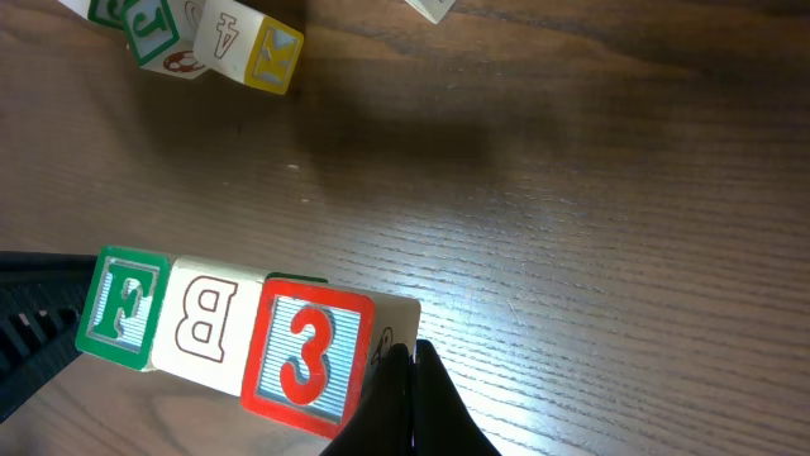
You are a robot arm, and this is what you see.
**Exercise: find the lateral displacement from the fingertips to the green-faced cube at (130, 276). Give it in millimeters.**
left 73 mm

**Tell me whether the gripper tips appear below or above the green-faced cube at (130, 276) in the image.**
below

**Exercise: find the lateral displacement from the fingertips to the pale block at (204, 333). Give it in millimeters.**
left 47 mm

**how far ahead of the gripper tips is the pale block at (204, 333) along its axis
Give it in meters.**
about 0.006 m

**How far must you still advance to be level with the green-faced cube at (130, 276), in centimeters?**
about 2.3 cm

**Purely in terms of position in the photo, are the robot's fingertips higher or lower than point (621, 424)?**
higher

